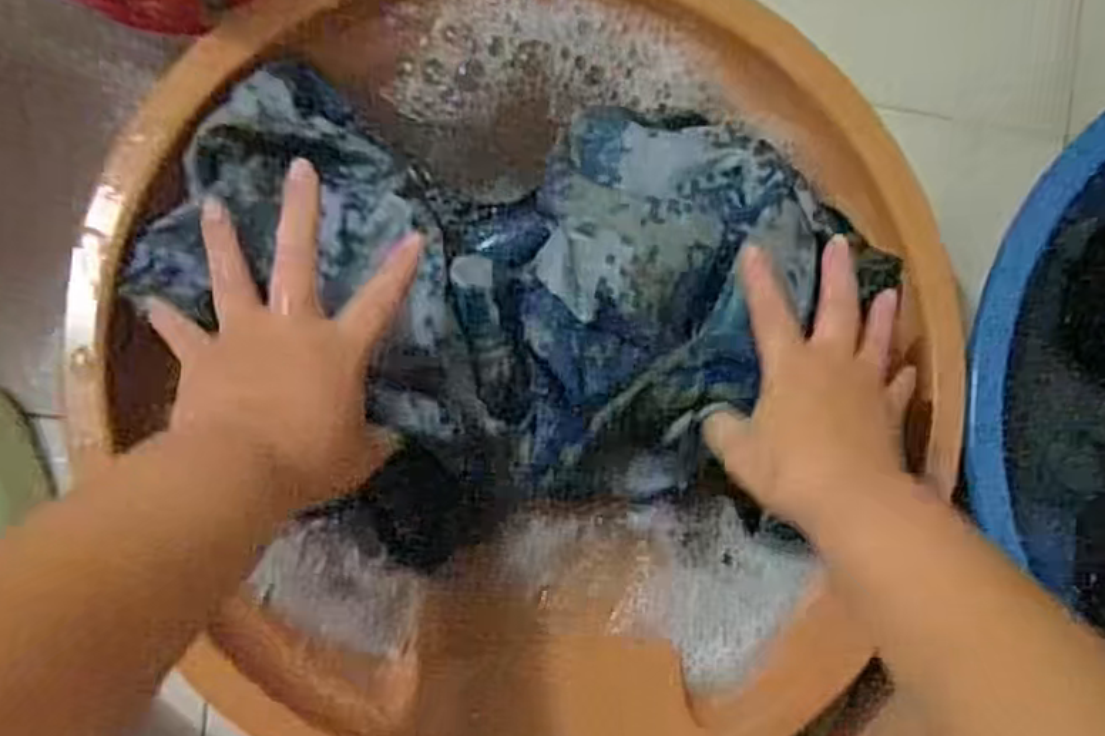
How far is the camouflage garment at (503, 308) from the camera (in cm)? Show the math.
Edges: (120, 294), (817, 294)
Real size ~ 38.4 cm
Size in the image = 817 - 120 = 697 px
Focal length ~ 930 px
Distance from the camera = focal length * real size / size in the image = 930 * 38.4 / 697 = 51.2 cm
